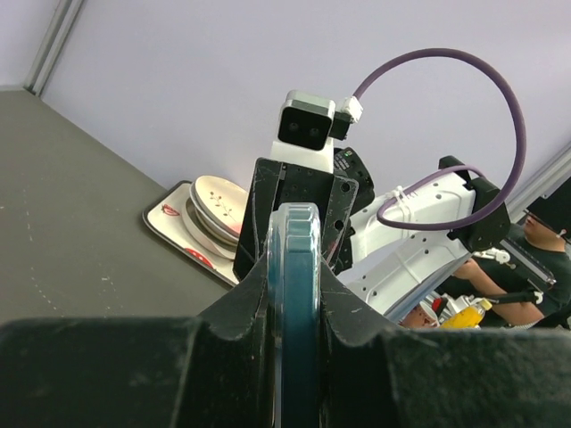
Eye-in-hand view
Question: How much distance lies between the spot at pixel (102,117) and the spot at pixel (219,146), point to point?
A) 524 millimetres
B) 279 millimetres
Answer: B

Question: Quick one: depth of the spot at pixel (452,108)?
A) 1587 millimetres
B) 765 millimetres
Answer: B

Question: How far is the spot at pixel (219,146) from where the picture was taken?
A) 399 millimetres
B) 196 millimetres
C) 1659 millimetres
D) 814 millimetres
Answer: D

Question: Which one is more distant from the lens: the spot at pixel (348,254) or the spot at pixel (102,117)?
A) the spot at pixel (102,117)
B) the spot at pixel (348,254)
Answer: A

